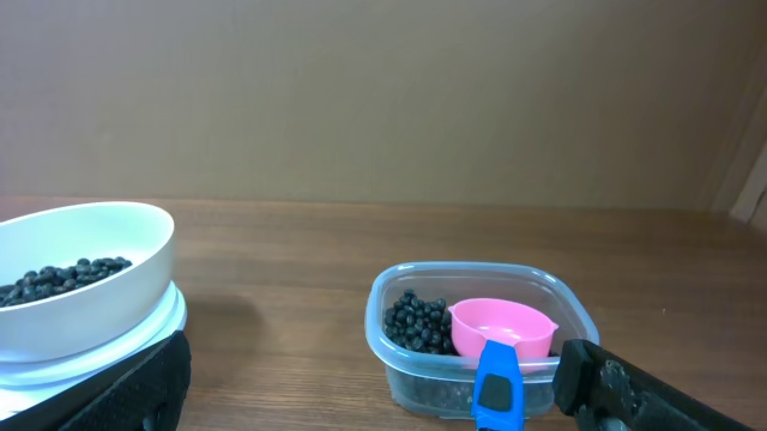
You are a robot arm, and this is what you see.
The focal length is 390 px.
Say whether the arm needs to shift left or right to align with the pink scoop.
right
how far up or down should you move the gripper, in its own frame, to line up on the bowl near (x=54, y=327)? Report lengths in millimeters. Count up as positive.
-101
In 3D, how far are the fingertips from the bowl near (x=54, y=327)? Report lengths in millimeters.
269
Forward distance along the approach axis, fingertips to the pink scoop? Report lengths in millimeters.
184
